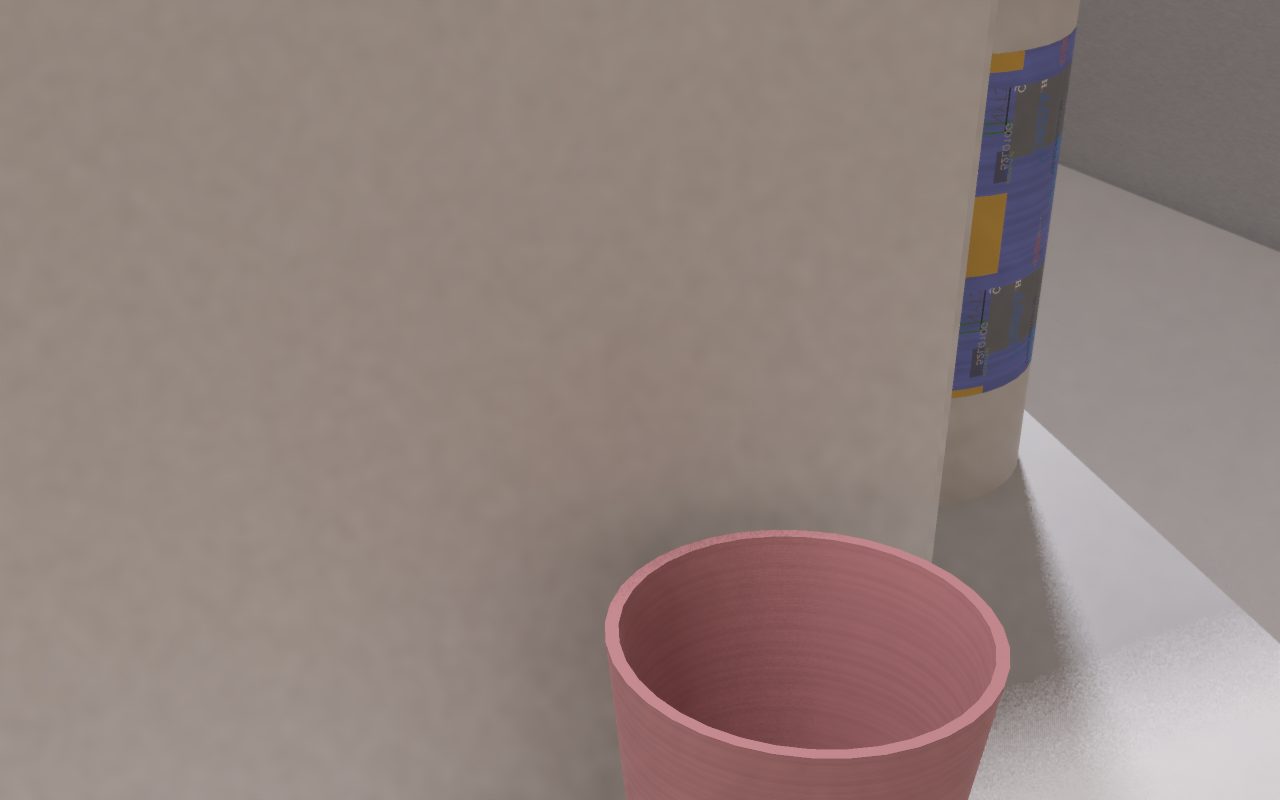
depth at the spot at pixel x=319, y=421 - 466 millimetres
depth at the spot at pixel x=647, y=391 - 510 millimetres
Distance (the spot at pixel x=647, y=391, the spot at pixel x=151, y=718) - 134 millimetres
lens-to-spot at pixel x=1228, y=739 distance - 610 millimetres
farther from lens, the spot at pixel x=1206, y=715 or the spot at pixel x=443, y=420 - The spot at pixel x=1206, y=715
the spot at pixel x=288, y=307 depth value - 450 millimetres
the spot at pixel x=151, y=718 camera distance - 476 millimetres
